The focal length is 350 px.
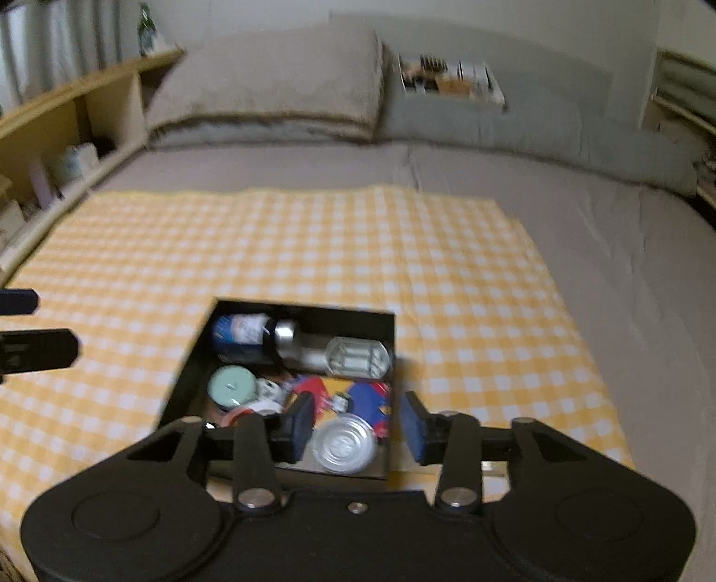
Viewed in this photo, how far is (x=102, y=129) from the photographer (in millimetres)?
857

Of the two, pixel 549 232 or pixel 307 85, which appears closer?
pixel 549 232

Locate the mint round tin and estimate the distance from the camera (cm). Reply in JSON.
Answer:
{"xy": [233, 385], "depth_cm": 32.8}

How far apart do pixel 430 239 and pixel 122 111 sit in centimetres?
106.2

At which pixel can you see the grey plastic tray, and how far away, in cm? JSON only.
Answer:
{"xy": [358, 358], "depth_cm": 36.4}

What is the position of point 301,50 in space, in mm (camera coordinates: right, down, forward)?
(-160, -689, 805)

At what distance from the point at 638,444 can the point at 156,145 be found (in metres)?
1.308

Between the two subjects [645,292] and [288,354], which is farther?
[645,292]

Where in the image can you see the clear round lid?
(344, 443)

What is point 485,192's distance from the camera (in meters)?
0.732

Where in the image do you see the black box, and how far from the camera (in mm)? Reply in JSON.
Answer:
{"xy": [307, 311], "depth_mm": 361}

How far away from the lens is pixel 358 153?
0.876 m

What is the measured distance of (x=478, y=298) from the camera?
18.46 inches

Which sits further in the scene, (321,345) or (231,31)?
(231,31)

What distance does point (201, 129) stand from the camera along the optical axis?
0.872m

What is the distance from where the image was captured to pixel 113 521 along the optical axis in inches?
1.45

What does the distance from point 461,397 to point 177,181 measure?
0.772m

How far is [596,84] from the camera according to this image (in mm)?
988

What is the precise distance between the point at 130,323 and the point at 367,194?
488 mm

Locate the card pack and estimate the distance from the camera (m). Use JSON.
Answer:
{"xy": [367, 399], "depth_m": 0.324}

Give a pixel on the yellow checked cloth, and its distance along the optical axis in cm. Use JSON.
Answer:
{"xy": [307, 232], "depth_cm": 58.3}

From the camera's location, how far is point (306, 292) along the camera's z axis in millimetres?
472

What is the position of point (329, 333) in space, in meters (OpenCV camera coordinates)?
(-0.031, 0.046, 0.377)
